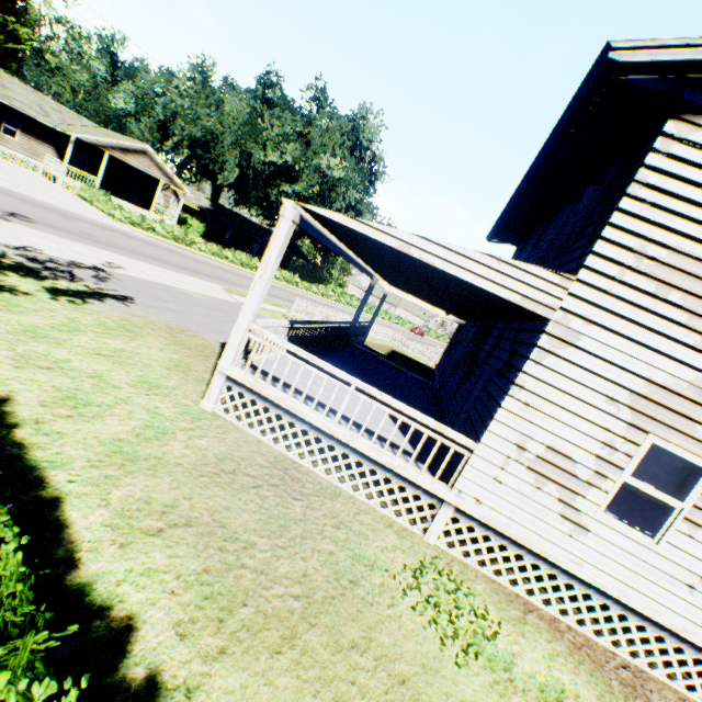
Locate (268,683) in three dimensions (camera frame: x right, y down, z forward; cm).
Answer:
(-76, 304, 320)

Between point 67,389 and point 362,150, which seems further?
point 362,150

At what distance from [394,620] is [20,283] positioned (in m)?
11.0

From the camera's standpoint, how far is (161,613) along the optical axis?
3.34 meters

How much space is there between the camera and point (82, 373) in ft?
21.0

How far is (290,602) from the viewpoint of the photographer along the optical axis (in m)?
4.04

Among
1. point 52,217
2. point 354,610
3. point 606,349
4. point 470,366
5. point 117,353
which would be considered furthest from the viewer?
point 52,217

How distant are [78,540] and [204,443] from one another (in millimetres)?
2511

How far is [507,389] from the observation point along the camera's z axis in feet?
19.8

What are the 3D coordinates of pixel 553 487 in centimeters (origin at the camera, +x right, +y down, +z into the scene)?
(337, 228, 585)

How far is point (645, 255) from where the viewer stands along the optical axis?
5.31m

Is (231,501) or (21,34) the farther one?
(21,34)

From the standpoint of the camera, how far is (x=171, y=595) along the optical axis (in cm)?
354

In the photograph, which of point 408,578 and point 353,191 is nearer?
point 408,578

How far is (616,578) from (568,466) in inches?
77.7

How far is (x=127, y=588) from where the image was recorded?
3.41 m

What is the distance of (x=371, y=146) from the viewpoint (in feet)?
148

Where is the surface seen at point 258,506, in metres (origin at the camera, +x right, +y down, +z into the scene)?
(-1.39, 2.33, 5.27)

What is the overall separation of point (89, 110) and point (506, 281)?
311 feet

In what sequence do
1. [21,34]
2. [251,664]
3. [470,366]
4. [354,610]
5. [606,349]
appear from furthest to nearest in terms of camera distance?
[21,34] → [470,366] → [606,349] → [354,610] → [251,664]

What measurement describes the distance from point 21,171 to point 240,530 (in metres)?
39.2

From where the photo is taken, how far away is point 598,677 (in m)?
5.16

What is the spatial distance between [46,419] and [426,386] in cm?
1315
